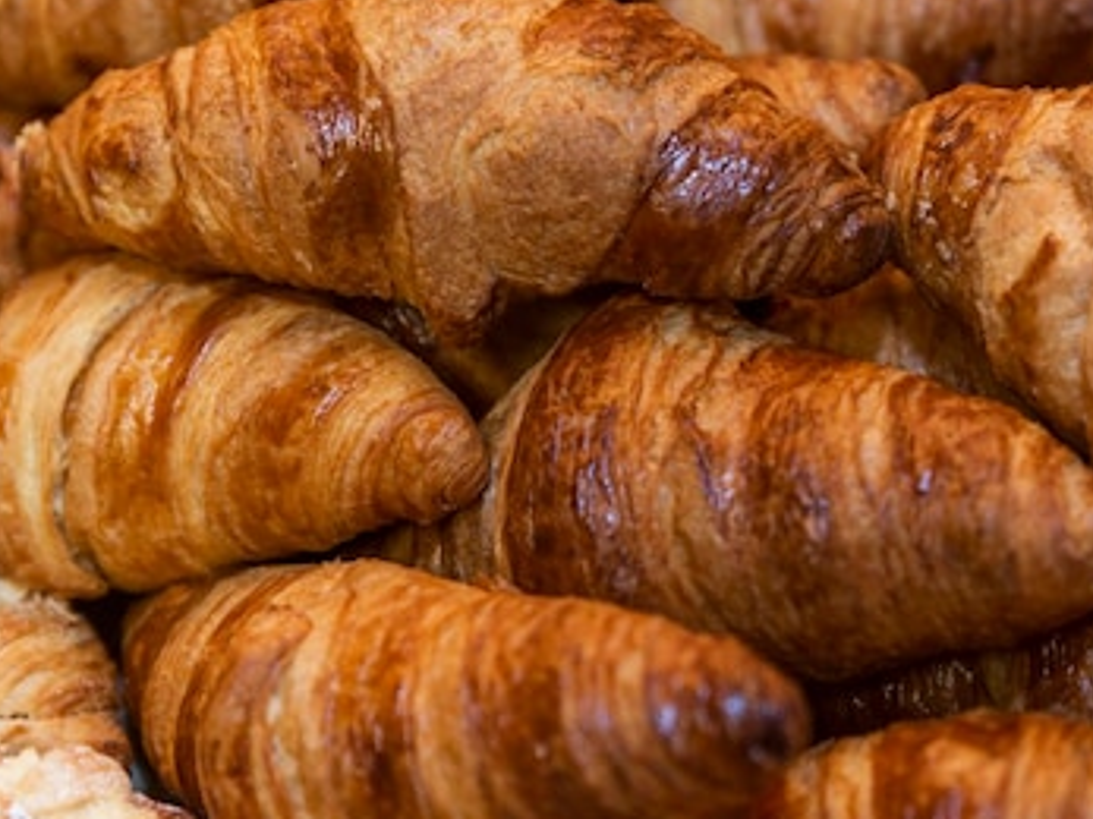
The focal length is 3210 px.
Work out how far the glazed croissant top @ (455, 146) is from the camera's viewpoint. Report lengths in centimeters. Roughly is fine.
47 cm
